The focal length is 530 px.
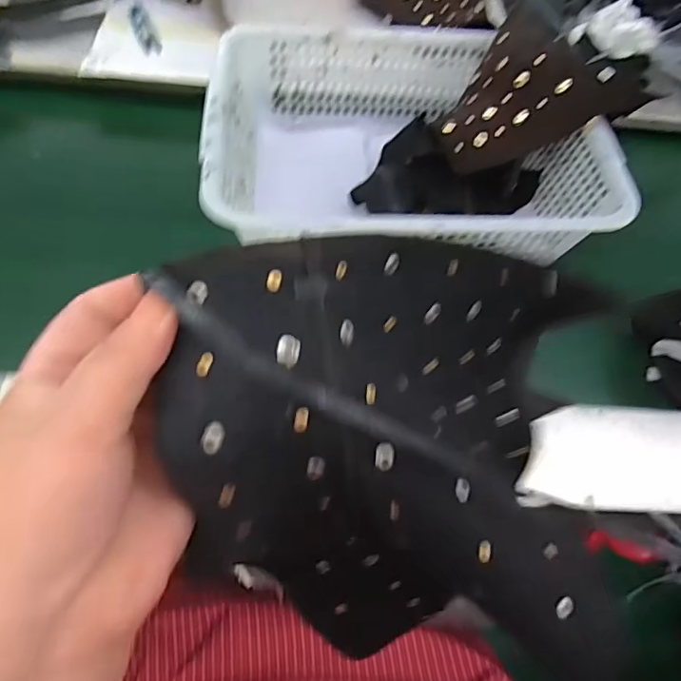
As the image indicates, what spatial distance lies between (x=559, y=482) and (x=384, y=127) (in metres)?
0.46

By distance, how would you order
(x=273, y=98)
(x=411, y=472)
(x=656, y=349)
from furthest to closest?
(x=273, y=98) → (x=656, y=349) → (x=411, y=472)

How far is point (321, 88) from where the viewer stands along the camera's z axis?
2.053 ft

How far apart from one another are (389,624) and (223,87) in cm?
48.6

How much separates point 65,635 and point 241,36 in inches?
23.21

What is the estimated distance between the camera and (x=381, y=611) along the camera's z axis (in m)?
0.27

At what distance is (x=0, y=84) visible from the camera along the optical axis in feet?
2.20

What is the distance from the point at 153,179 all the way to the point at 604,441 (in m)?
0.63

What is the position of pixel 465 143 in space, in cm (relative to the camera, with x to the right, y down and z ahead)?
(12.6, -19.9, 53.6)

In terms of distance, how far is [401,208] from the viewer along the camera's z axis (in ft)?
1.89

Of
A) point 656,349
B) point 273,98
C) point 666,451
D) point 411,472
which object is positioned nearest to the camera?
point 411,472

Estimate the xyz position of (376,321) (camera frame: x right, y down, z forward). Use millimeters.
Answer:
(14, -7, 206)

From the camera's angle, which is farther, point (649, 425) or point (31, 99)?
point (31, 99)

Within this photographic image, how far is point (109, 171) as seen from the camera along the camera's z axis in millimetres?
713

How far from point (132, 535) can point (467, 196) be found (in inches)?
20.43

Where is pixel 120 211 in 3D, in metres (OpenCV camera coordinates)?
(-0.297, -0.174, 0.716)

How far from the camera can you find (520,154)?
21.71 inches

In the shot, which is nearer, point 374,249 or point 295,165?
point 374,249

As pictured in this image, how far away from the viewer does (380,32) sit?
591 millimetres

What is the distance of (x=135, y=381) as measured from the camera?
6.47 inches

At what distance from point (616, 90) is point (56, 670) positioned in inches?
23.56

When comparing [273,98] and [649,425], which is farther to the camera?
[273,98]

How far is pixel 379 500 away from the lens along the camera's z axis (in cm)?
19.5
